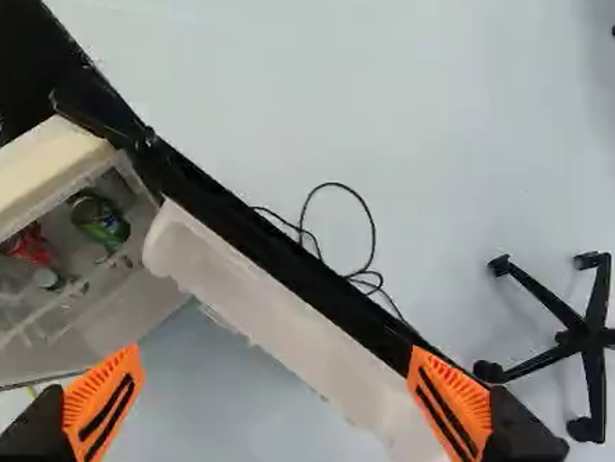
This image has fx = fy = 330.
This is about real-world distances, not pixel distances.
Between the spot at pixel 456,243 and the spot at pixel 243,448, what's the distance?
It's about 100.6cm.

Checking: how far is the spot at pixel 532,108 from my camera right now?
Around 151.4cm.

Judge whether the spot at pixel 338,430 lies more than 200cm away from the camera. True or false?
false

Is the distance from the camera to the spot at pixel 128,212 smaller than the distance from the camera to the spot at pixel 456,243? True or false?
true

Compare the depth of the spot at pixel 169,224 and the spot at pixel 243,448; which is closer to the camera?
It's the spot at pixel 169,224.

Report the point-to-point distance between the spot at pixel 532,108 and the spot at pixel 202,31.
About 133.8cm apart.

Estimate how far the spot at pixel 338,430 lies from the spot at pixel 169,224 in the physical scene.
It comes to 94.0cm.

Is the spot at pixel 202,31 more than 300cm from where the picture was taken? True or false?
false

